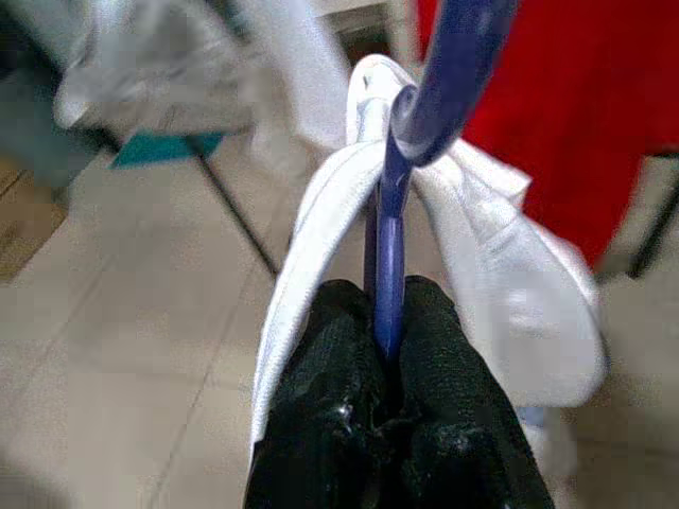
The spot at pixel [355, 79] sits 17.0 centimetres from the camera.
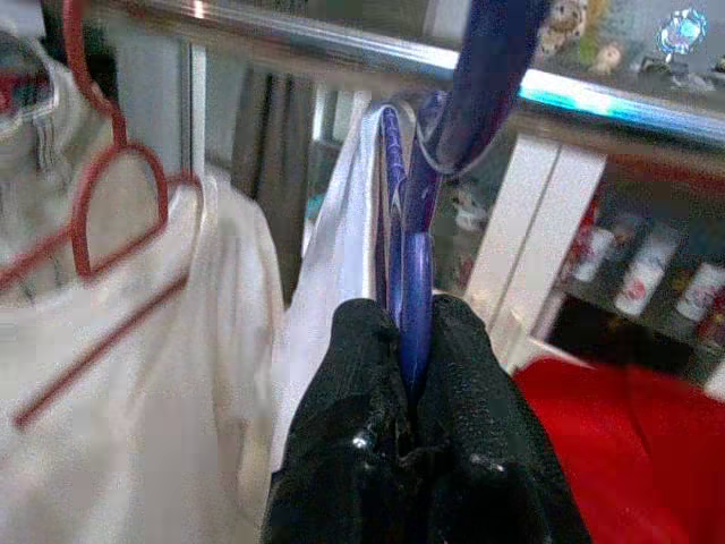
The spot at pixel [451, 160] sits 6.4 centimetres from the camera.
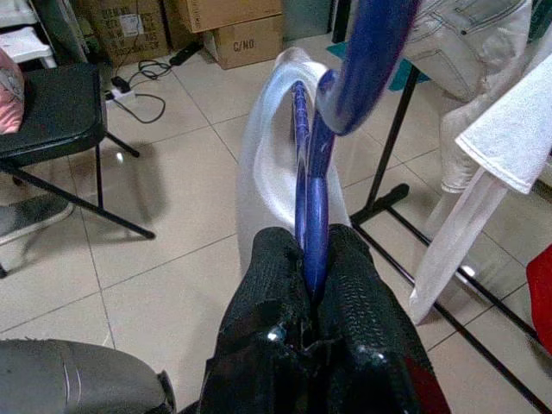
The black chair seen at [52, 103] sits 86.9 centimetres from the camera.
